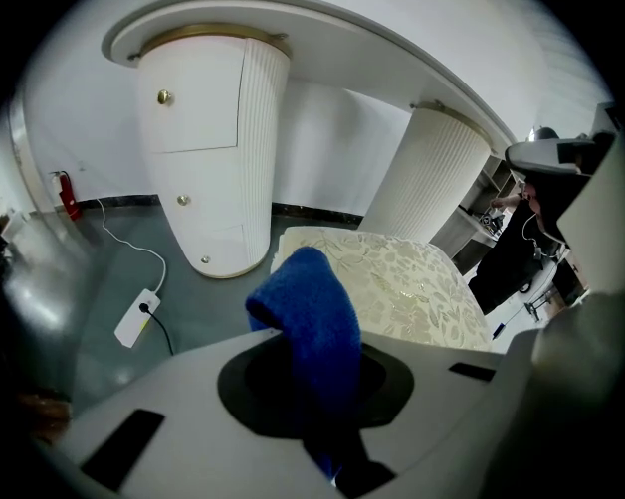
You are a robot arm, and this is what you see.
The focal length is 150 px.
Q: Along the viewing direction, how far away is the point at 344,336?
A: 79 mm.
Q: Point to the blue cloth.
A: 313,317
